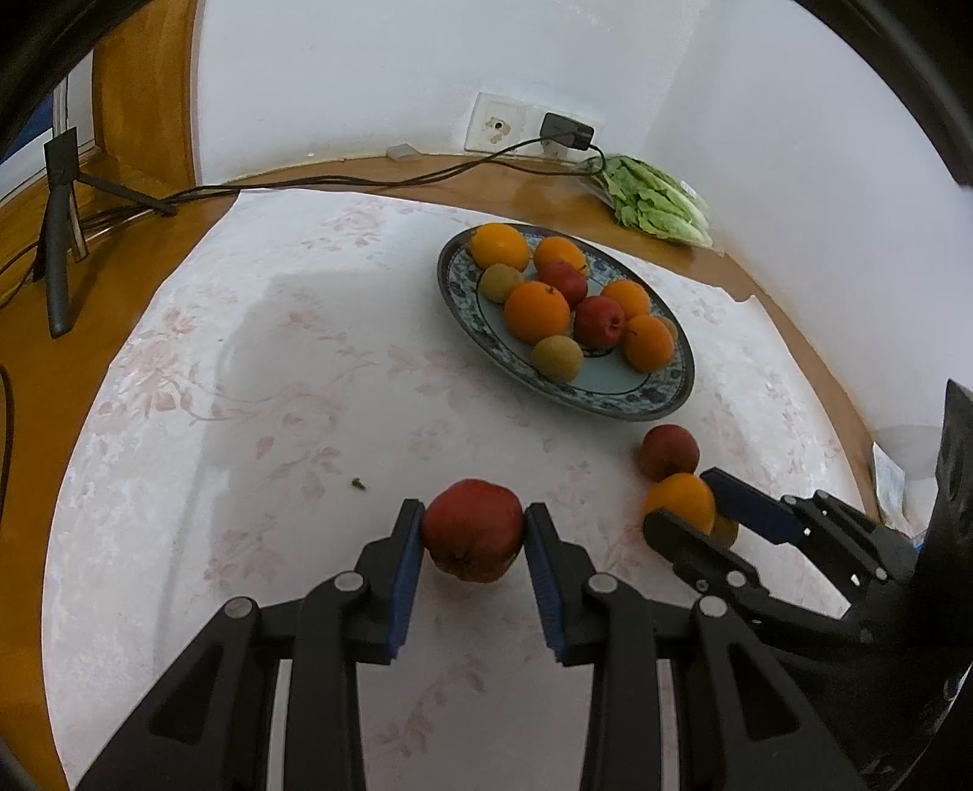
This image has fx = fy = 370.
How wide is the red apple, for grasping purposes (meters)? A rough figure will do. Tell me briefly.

roughly 0.03m

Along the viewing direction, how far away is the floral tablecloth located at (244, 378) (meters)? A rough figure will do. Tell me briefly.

Roughly 0.15m from the viewpoint.

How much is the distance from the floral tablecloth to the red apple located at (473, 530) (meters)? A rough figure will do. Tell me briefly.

That's roughly 0.12m.

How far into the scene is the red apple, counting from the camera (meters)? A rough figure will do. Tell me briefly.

0.10m.

